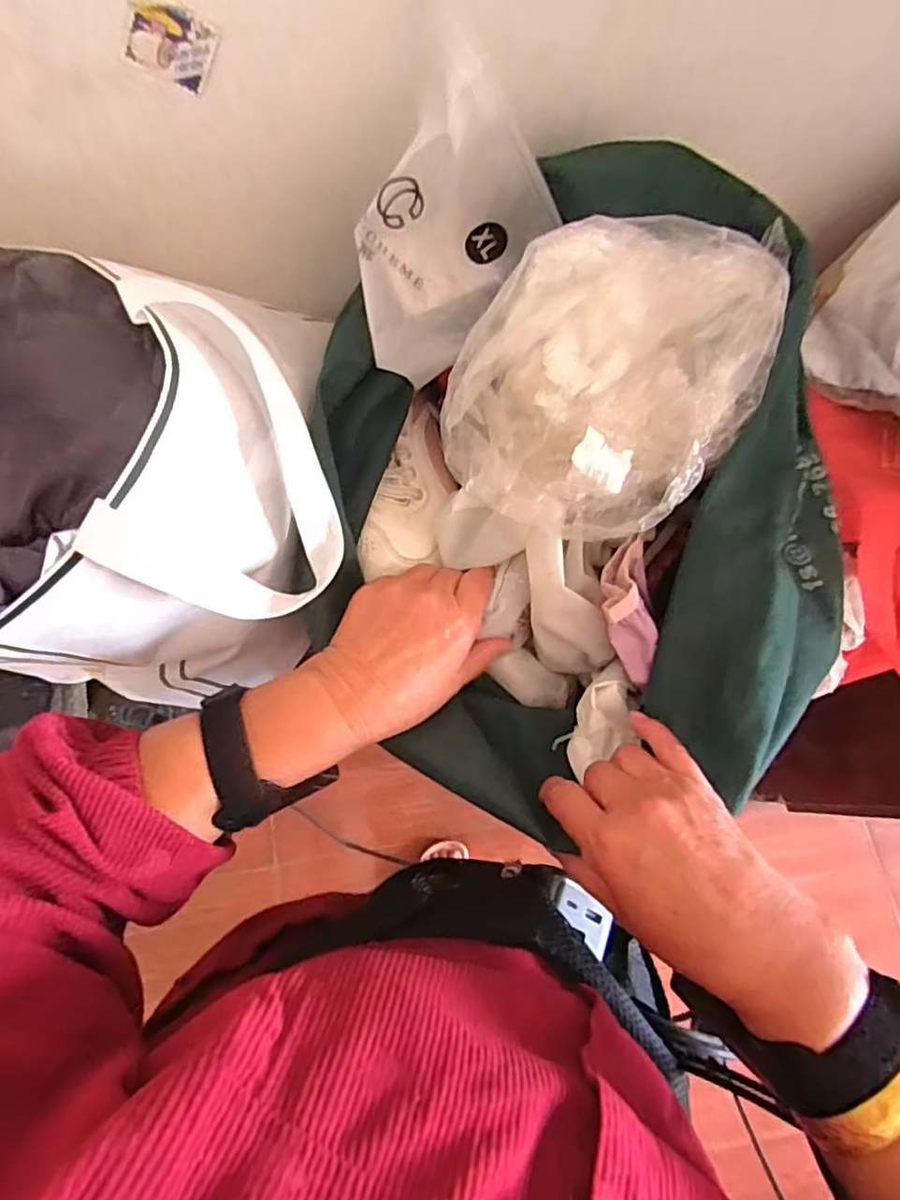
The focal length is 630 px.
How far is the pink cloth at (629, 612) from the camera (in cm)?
35.3
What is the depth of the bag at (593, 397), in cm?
31.8
